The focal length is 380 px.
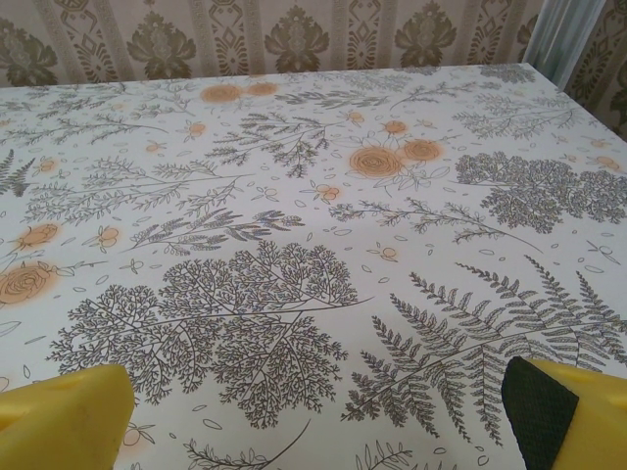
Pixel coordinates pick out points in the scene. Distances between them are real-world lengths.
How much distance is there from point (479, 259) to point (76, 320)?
0.225 metres

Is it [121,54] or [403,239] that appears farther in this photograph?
[121,54]

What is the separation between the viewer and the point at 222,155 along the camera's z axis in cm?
30.1

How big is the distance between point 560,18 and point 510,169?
0.783 ft

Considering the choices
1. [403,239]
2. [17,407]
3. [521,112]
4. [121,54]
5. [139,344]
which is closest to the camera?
[17,407]

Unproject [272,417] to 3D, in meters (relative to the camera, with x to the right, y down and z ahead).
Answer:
(-0.019, 0.079, 0.163)

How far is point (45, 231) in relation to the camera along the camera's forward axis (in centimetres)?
24.3

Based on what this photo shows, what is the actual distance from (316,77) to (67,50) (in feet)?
0.833

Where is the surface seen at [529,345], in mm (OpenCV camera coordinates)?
(105, 55, 187)

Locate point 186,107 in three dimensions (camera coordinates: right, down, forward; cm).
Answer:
(-12.2, -11.9, 35.7)

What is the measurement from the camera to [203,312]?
0.658 feet

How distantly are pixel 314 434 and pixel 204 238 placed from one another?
5.23 inches

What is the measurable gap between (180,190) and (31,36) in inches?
10.37

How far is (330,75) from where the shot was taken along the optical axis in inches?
15.84

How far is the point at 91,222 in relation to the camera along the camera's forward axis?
24.8 cm

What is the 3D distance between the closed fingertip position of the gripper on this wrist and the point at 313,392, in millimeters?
86

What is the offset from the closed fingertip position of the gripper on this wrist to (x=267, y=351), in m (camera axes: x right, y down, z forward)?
(-0.025, 0.021, 0.092)

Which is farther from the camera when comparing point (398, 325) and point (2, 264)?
point (2, 264)

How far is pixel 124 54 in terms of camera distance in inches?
15.37

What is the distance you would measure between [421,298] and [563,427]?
0.439 ft

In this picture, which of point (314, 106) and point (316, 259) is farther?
point (314, 106)

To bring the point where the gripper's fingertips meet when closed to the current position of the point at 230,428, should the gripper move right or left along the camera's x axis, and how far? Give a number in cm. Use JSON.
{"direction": "left", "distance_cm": 3.7}

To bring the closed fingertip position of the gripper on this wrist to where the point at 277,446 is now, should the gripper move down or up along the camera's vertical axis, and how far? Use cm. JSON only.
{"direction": "down", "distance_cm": 5.1}

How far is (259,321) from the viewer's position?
19.7 cm

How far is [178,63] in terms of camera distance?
1.321 feet

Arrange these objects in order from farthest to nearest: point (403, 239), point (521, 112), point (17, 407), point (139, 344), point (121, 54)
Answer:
point (121, 54) > point (521, 112) > point (403, 239) > point (139, 344) > point (17, 407)

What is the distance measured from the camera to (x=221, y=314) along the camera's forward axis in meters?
0.200
